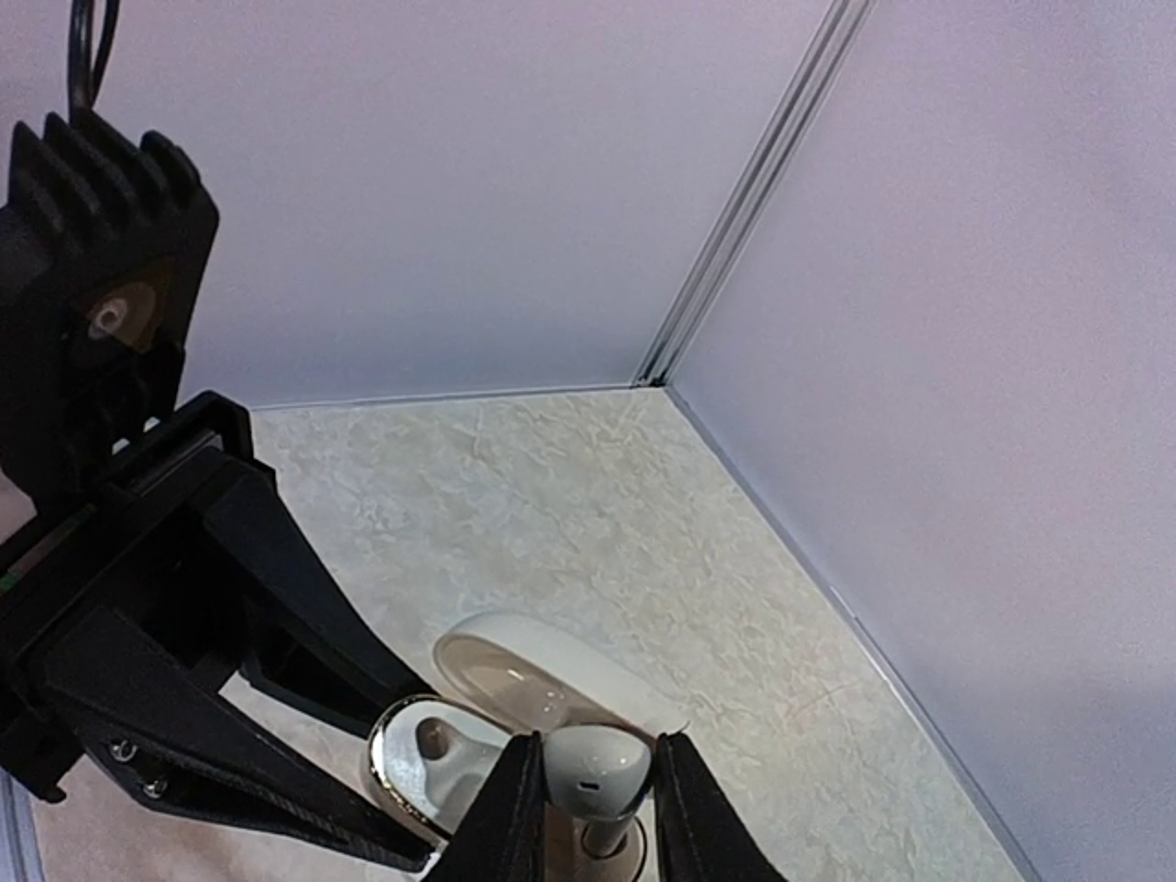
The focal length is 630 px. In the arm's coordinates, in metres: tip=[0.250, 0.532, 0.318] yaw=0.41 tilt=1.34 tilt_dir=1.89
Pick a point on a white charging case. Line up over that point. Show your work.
White charging case: at (528, 678)
Spot straight below the gripper: (598, 761)
Offset right in the image: about -0.014 m
Offset up in the image: about 0.011 m
Image right, in the arm's axes = (cos(yaw), sin(yaw)) = (cos(0.41), sin(0.41)) = (0.917, 0.399)
Image up, in the arm's axes = (-sin(yaw), cos(yaw)) = (-0.399, 0.917)
Move = offset right * image right + offset up * image up = -0.014 * (0.917, 0.399) + 0.011 * (-0.399, 0.917) = (-0.017, 0.005) m
Target = tip + move = (0.250, 0.532) + (-0.017, 0.005) = (0.233, 0.537) m
Distance to move = sqrt((-0.017)^2 + 0.005^2) = 0.018 m
Lined up to begin with (within 0.02 m)? 0.018 < 0.02, so yes
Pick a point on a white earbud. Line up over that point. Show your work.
White earbud: at (594, 763)
Spot straight below the gripper: (598, 761)
Offset right in the image: about -0.006 m
Offset up in the image: about -0.005 m
Image right, in the arm's axes = (cos(yaw), sin(yaw)) = (cos(0.41), sin(0.41)) = (0.917, 0.399)
Image up, in the arm's axes = (-sin(yaw), cos(yaw)) = (-0.399, 0.917)
Move = offset right * image right + offset up * image up = -0.006 * (0.917, 0.399) + (-0.005) * (-0.399, 0.917) = (-0.004, -0.007) m
Target = tip + move = (0.250, 0.532) + (-0.004, -0.007) = (0.246, 0.525) m
Distance to move = sqrt((-0.004)^2 + (-0.007)^2) = 0.008 m
Lined up to begin with (within 0.02 m)? 0.008 < 0.02, so yes
